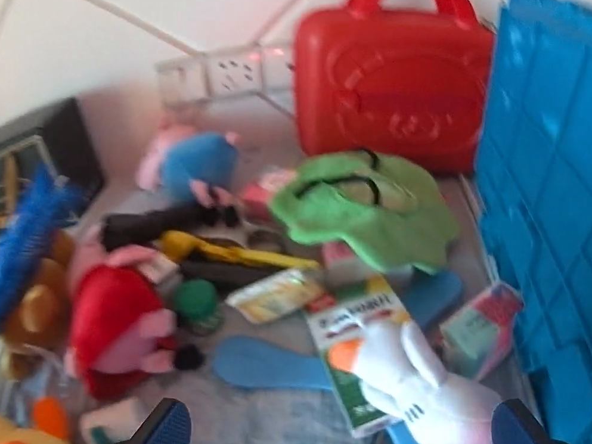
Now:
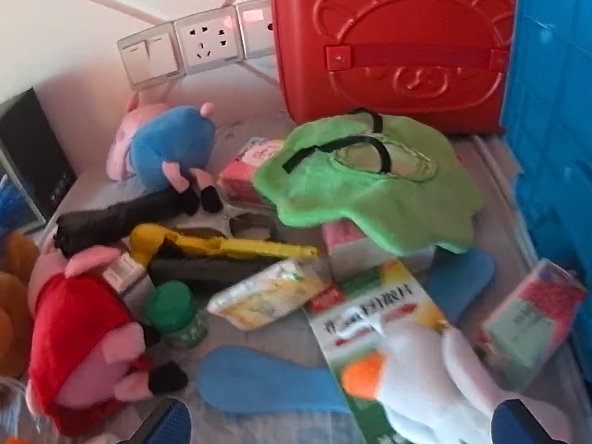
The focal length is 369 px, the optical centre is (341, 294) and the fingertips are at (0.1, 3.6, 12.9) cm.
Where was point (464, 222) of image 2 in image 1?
[439, 248]
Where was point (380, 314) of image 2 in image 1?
[363, 315]
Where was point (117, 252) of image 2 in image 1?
[152, 251]
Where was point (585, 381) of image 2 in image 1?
[531, 382]
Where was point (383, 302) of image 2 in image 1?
[366, 307]
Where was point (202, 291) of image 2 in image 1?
[222, 288]
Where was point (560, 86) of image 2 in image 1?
[513, 143]
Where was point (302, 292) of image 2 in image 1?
[304, 294]
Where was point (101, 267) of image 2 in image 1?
[139, 262]
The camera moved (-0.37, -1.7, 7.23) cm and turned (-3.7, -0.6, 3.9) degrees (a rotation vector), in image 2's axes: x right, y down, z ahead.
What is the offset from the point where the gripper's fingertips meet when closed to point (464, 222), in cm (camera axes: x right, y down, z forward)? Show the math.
Same point in image 1: (439, 248)
Lens distortion: too large to triangulate
Estimated depth ≈ 29.7 cm
Right of the camera ≈ 10.5 cm
Down from the camera ≈ -6.2 cm
Offset = (right, down, depth) - fingertips = (10.5, -6.2, 29.7) - (0.1, 3.6, 12.9) = (10.4, -9.8, 16.8) cm
Would closing now pinch that exact spot? no
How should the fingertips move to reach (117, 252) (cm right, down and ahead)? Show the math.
Same point in image 1: (152, 251)
Lens distortion: too large to triangulate
Estimated depth ≈ 26.4 cm
Right of the camera ≈ -18.6 cm
Down from the camera ≈ -3.5 cm
Offset = (right, down, depth) - fingertips = (-18.6, -3.5, 26.4) - (0.1, 3.6, 12.9) = (-18.7, -7.1, 13.5) cm
Would closing now pinch that exact spot? no
